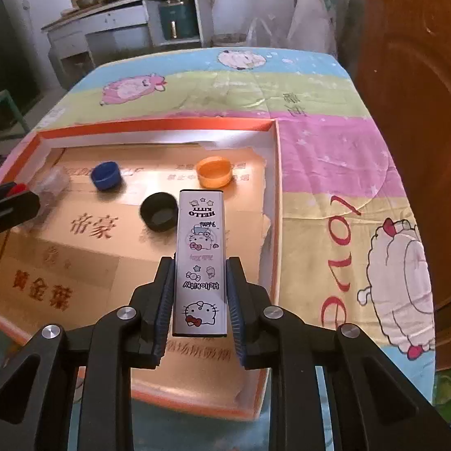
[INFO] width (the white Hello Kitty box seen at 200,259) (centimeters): 2.4
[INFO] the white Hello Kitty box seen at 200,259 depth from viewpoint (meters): 0.120
